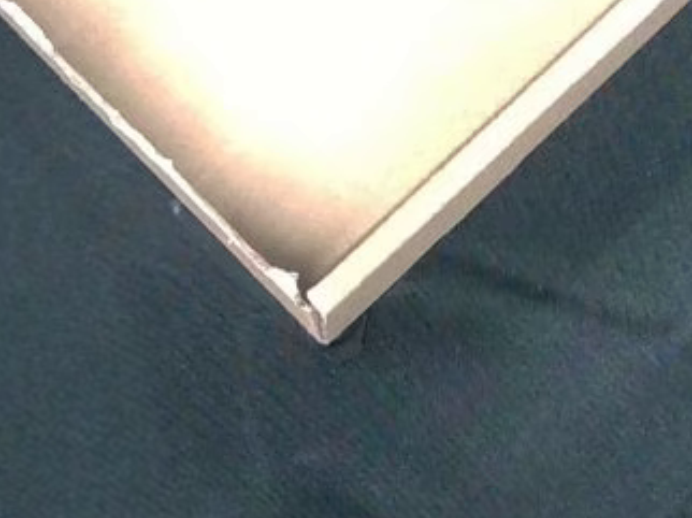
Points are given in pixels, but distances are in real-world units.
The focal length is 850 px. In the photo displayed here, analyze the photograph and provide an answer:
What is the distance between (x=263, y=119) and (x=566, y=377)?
0.10 m

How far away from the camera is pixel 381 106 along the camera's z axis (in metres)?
0.22

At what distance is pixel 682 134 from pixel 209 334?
0.416ft

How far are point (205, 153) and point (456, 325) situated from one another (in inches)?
2.98

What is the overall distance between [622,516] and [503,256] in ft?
0.22

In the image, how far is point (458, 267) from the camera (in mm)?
209

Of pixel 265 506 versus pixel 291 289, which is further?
pixel 265 506

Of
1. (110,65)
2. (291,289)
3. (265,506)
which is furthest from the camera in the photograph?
(110,65)

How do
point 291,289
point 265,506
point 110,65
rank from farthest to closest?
point 110,65 → point 265,506 → point 291,289

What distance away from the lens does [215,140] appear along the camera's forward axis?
216mm

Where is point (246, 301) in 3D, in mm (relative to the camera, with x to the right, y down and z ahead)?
(-25, 11, 207)

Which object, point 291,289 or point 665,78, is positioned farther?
point 665,78

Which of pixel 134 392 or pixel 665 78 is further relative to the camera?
pixel 665 78

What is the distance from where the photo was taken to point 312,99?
0.22 meters

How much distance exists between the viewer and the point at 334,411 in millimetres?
200

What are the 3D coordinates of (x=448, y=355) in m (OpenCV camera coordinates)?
(0.024, 0.023, 0.203)

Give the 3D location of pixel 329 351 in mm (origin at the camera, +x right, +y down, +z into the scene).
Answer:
(-4, 22, 203)

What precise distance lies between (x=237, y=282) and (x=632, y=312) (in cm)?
9.5

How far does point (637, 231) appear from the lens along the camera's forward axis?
21.2 centimetres

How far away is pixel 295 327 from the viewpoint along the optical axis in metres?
0.20

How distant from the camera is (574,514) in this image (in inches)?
7.63

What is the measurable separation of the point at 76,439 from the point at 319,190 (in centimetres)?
8.5

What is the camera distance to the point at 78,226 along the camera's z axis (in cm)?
21.1
